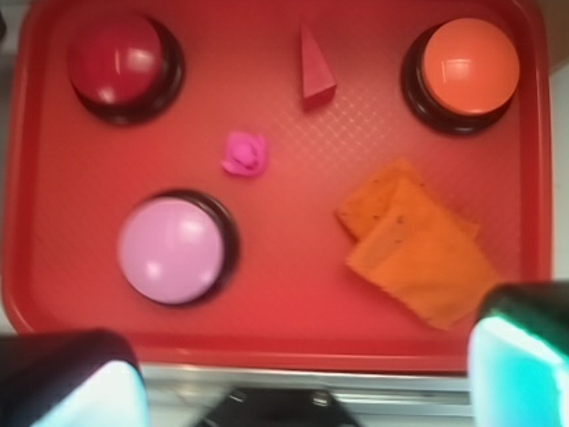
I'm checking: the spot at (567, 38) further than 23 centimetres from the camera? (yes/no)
yes

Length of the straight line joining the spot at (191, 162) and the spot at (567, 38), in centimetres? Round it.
29 centimetres

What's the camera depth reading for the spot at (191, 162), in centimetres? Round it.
34 centimetres

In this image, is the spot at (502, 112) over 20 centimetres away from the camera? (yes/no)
yes

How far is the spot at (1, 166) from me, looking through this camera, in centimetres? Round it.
36 centimetres

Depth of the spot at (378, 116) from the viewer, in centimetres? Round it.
33 centimetres

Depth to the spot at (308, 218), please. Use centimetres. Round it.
33 centimetres

